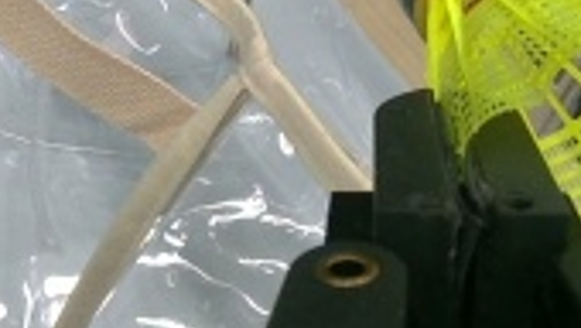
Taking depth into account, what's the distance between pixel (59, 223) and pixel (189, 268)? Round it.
7 centimeters.
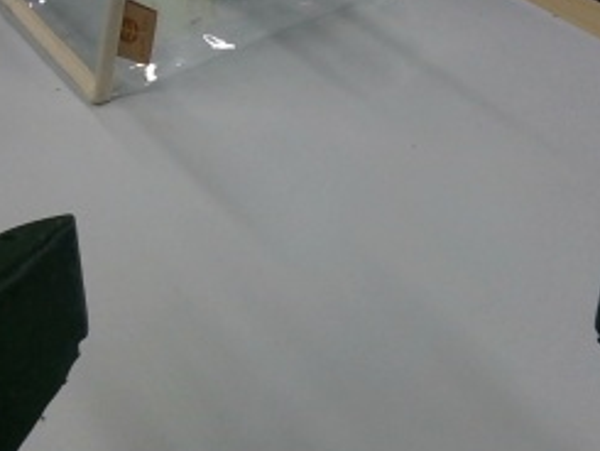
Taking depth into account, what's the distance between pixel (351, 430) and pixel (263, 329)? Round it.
5 centimeters.
